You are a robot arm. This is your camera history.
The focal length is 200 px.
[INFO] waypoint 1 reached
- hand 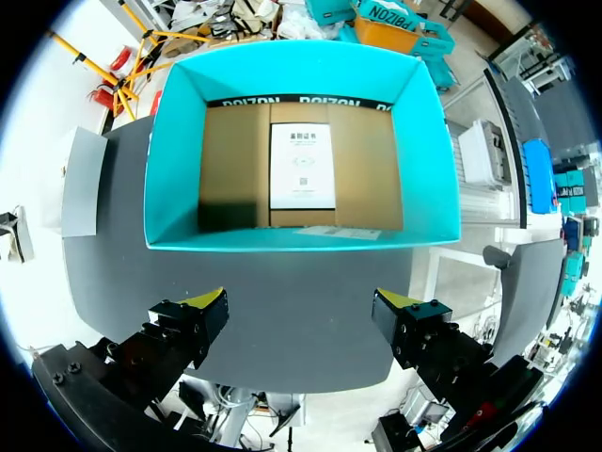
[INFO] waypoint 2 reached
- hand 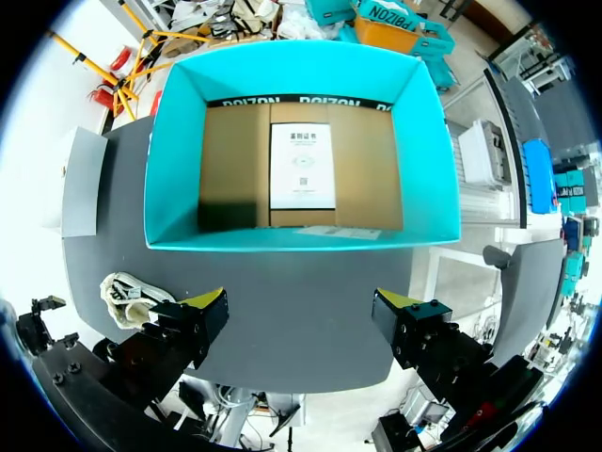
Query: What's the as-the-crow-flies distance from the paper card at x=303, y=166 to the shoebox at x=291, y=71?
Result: 6.8 inches
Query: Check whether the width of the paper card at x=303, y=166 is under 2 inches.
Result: no
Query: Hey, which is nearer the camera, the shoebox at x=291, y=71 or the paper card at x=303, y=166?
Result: the shoebox
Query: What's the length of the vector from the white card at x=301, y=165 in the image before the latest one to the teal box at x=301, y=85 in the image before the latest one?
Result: 5.9 inches
